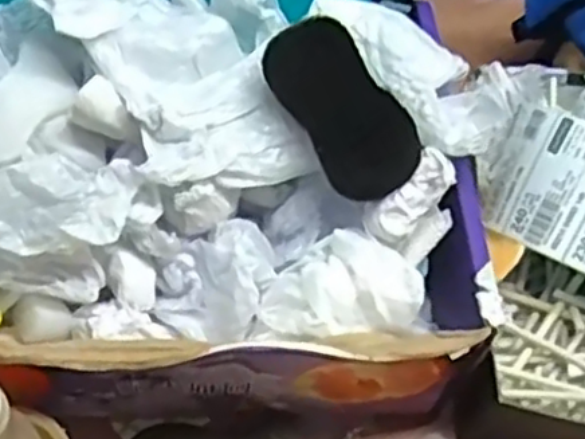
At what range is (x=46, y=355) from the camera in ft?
1.673

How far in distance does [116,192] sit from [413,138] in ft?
0.641

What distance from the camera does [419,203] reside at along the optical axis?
56.2 cm

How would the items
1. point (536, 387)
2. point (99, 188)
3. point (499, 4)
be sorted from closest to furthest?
point (99, 188) < point (536, 387) < point (499, 4)

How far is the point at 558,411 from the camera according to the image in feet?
2.163

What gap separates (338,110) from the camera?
0.553 m

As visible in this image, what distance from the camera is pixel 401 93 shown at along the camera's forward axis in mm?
584

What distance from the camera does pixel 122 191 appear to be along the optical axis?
561 mm

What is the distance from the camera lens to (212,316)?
1.941 ft

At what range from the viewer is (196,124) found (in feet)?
1.872

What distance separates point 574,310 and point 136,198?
0.340m

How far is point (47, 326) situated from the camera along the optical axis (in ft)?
1.905

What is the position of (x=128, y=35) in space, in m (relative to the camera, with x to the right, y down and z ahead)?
(-0.112, -0.125, 0.580)

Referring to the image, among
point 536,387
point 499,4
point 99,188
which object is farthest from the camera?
point 499,4

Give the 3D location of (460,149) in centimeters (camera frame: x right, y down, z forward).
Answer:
(10.6, -4.4, 55.8)

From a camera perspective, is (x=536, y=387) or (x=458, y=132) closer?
(x=458, y=132)

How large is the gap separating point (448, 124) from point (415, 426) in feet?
0.777

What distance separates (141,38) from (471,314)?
0.286m

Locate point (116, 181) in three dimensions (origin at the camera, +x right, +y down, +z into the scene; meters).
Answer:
(-0.117, -0.025, 0.563)

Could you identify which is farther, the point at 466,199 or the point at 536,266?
the point at 536,266

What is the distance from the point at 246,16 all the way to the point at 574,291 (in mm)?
321

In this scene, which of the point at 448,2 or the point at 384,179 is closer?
the point at 384,179

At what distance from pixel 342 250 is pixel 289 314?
0.056 m
